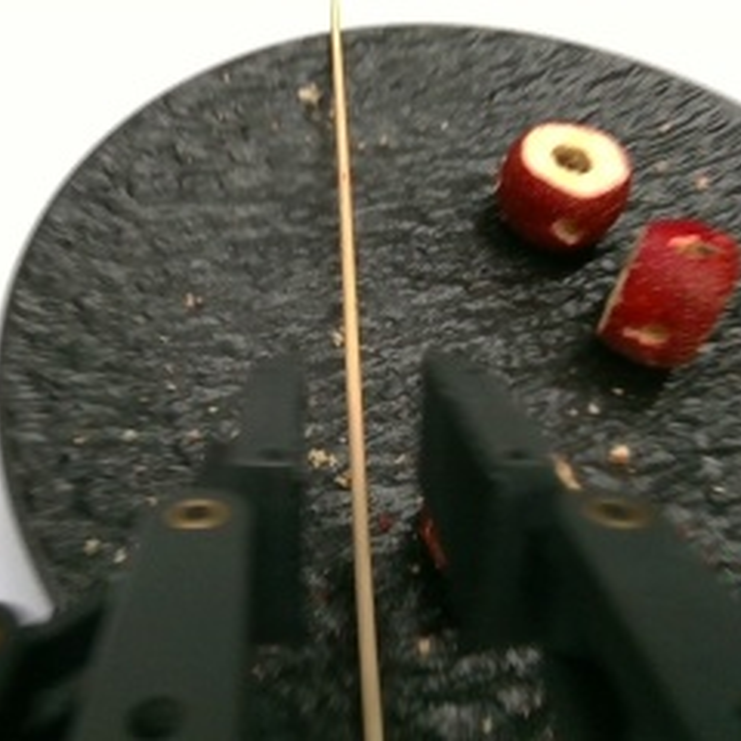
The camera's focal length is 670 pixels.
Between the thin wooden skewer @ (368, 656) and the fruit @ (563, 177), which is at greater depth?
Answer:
The fruit
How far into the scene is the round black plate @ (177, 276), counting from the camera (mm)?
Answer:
Around 151mm
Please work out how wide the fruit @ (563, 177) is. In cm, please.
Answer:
Around 3.0cm
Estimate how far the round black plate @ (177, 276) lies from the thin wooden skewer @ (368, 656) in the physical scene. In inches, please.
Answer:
Around 3.5in
